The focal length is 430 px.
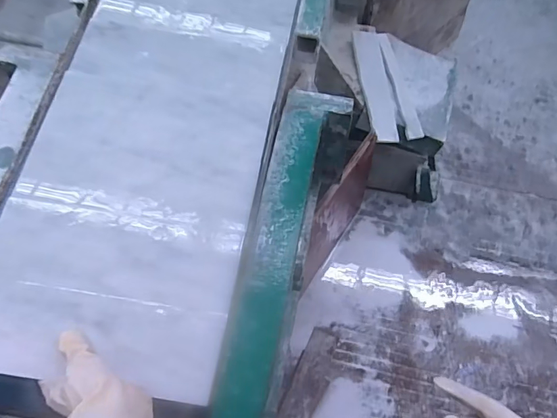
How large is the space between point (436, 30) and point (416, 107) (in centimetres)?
54.3

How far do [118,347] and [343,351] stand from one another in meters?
0.831

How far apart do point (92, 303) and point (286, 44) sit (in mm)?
452

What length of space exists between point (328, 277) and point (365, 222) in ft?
0.695

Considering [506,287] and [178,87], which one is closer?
[178,87]

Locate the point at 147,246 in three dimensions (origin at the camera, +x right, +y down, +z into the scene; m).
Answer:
(-0.161, 0.047, 0.545)

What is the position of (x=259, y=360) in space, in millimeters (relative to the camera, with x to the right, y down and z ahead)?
(-21, 179, 508)

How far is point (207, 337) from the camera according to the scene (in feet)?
1.659

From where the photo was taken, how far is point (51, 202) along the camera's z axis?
57.1 cm

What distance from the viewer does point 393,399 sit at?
112.8 centimetres

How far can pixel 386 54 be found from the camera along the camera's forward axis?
1.100 metres

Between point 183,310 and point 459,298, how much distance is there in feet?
3.179

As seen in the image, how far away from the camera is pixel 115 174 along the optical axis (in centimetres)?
59.0

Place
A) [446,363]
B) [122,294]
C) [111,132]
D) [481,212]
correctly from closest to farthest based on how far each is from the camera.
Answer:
[122,294]
[111,132]
[446,363]
[481,212]

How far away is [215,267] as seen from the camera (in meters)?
0.535

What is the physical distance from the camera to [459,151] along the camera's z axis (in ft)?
4.634

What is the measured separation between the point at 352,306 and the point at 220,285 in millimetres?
798

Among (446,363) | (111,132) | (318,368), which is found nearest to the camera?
(111,132)

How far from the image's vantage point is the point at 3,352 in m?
0.478

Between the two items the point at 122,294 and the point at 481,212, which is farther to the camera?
the point at 481,212

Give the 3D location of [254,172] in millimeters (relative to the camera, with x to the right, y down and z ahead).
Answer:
(-31, -48, 584)

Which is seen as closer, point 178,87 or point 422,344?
point 178,87

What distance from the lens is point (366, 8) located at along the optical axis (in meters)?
1.106
